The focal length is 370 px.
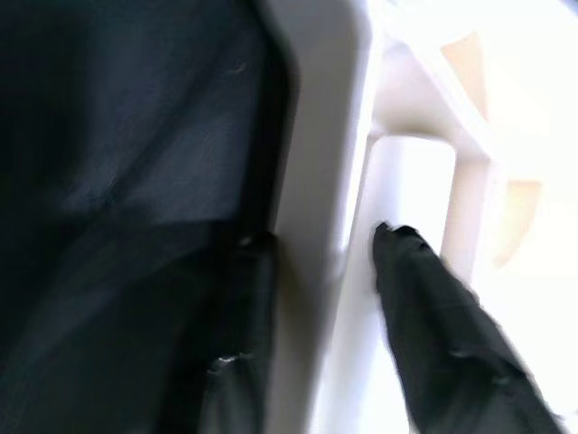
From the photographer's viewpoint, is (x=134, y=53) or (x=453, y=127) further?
(x=453, y=127)

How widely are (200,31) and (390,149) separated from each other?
0.220 feet

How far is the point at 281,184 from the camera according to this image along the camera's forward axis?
10.9 cm

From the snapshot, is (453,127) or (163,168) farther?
(453,127)

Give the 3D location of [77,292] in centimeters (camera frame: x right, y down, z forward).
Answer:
(-5.0, 1.9, 8.5)

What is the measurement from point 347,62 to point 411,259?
0.05 metres

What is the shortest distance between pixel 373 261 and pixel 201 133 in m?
0.06

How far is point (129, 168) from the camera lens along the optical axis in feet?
0.29

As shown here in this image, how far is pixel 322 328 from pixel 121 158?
6.4cm

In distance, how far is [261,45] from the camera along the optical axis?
10.6 centimetres

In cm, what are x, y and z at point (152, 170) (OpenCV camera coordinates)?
(-3.5, -1.0, 9.3)

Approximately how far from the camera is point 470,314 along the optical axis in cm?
6.4

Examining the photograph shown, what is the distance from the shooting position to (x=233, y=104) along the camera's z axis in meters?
0.10

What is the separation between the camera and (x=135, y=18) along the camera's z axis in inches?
3.37

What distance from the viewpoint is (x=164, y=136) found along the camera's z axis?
3.69 inches

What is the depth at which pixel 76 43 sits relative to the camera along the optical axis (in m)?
0.08

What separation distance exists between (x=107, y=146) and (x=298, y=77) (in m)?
0.06

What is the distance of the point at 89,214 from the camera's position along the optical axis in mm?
85

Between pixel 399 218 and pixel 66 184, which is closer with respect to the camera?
pixel 66 184

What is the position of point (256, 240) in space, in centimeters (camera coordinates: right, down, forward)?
(-0.8, 0.8, 9.3)

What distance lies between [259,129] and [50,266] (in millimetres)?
65
